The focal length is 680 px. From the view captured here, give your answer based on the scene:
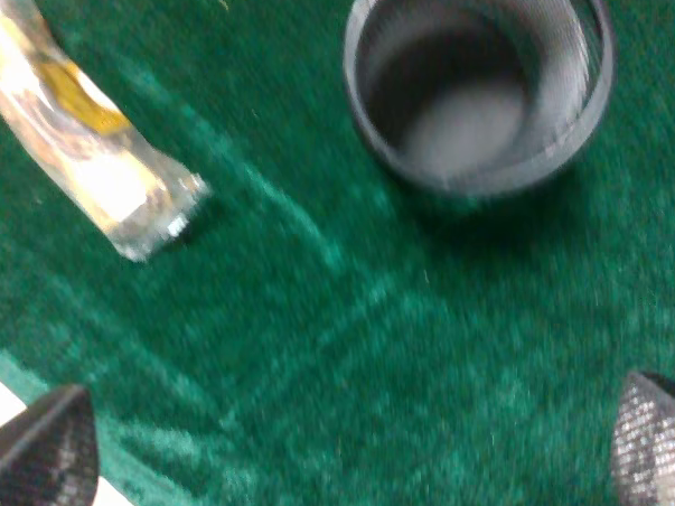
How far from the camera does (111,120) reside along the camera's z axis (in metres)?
0.31

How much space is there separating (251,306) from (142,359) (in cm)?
6.0

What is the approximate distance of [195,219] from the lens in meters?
0.33

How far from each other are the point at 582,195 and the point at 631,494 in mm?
224

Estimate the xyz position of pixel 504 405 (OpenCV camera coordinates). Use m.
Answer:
(0.082, 0.076, 0.339)

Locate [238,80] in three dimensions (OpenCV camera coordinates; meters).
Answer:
(-0.046, -0.081, 0.321)

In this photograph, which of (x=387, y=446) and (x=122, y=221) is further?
(x=387, y=446)

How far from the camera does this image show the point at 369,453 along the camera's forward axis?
342 millimetres

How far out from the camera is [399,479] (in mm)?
344

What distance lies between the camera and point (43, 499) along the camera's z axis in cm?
10.3

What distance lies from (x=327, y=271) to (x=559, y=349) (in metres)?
0.12

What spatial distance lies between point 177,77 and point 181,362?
0.14 metres

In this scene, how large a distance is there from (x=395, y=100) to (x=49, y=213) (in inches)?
6.80

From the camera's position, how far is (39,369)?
338 mm

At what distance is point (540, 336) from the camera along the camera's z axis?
0.34 m

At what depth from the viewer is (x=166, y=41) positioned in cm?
31.8

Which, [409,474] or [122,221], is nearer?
[122,221]

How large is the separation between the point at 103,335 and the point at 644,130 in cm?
27.7

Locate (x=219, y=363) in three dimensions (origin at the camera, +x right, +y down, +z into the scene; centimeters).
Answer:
(-5.8, 5.4, 33.7)

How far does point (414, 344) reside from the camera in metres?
0.34

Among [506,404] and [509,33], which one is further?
[506,404]
